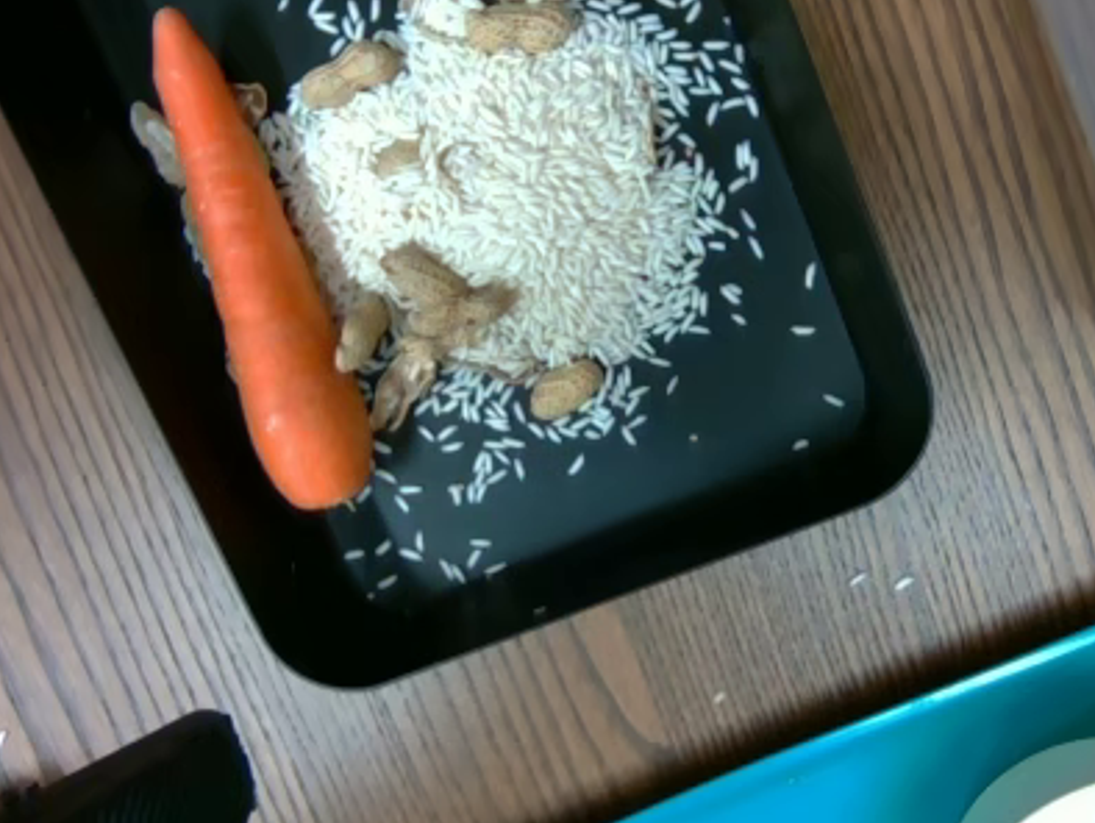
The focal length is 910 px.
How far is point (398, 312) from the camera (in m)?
0.252
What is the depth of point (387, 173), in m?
0.246
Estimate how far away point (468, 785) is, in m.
0.289
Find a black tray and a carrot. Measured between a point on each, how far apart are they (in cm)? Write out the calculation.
Black tray: at (690, 496), depth: about 26.7 cm
Carrot: at (301, 398), depth: about 24.0 cm
Difference across the image: about 10.7 cm
Depth difference = 26.7 - 24.0 = 2.7 cm
Straight-line distance = sqrt(difference across the image^2 + depth difference^2) = sqrt(10.7^2 + 2.7^2) = 11.0 cm
